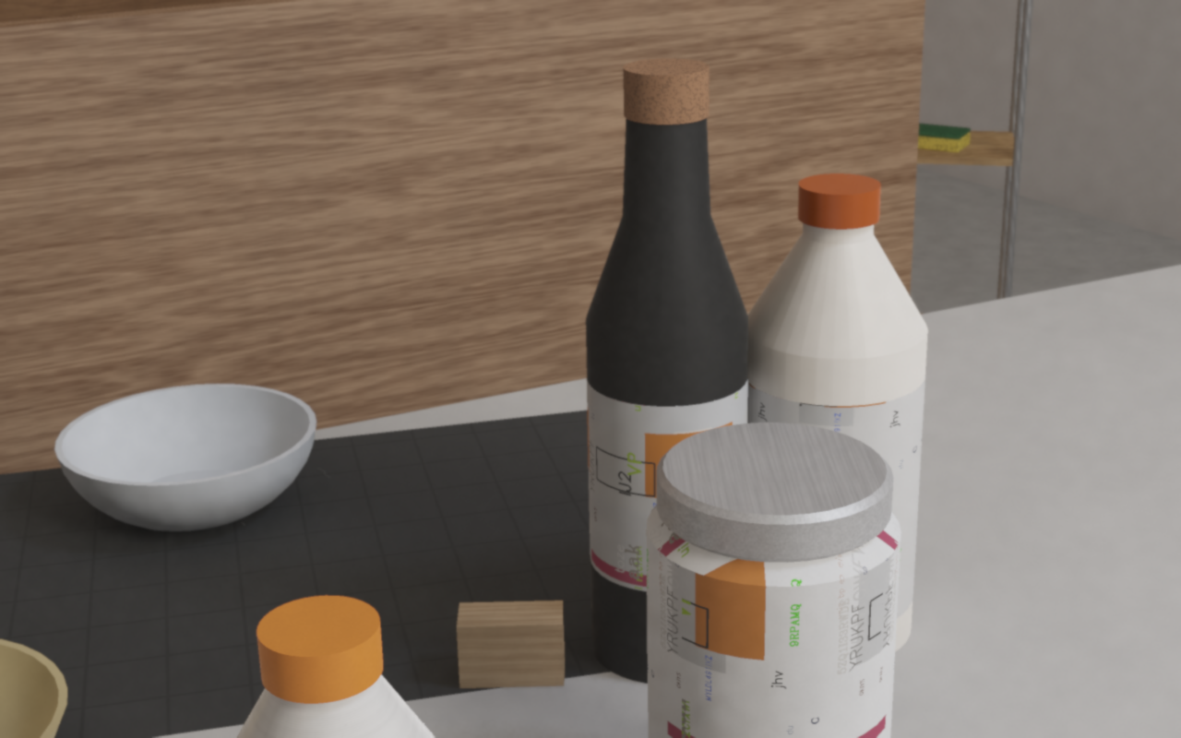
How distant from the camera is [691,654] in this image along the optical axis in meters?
0.51

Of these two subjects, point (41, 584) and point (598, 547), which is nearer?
point (598, 547)

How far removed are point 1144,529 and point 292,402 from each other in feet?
1.31

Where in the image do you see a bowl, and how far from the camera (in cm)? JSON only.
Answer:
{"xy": [187, 451], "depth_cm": 84.0}

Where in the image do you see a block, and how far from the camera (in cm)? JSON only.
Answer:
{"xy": [510, 644], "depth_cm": 64.6}

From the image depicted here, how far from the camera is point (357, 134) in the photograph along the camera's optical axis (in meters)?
1.22

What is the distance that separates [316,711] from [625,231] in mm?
249

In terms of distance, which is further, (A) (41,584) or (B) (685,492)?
(A) (41,584)

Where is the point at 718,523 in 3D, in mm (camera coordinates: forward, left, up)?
(487, -36, -44)

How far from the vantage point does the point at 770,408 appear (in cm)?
63.6

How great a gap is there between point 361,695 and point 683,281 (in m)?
0.23

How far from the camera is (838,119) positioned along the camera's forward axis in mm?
1395

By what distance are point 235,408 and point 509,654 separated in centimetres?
26.1

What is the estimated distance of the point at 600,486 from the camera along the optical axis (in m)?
0.64

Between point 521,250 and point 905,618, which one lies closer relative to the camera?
point 905,618

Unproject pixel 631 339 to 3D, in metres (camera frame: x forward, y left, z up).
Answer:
(0.605, -0.015, 0.011)

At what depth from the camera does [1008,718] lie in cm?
62.8

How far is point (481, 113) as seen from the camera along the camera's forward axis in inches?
49.51

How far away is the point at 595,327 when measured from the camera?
2.026 feet
